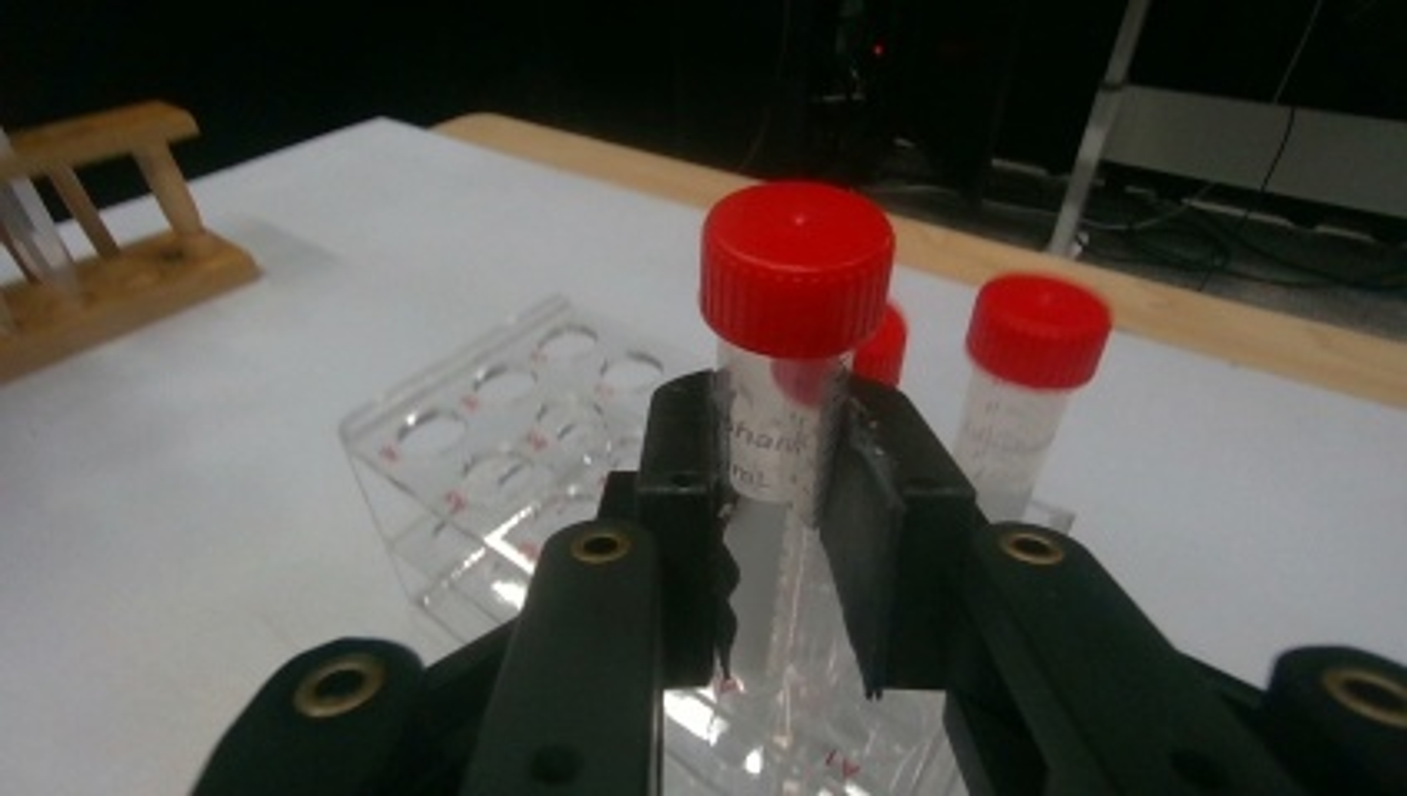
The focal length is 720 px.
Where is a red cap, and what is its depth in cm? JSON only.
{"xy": [798, 237], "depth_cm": 6.3}
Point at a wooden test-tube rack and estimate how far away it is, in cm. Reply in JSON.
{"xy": [154, 273], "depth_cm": 36.0}
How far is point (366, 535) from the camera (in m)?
0.243
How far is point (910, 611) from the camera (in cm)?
7.5
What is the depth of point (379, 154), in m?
0.519
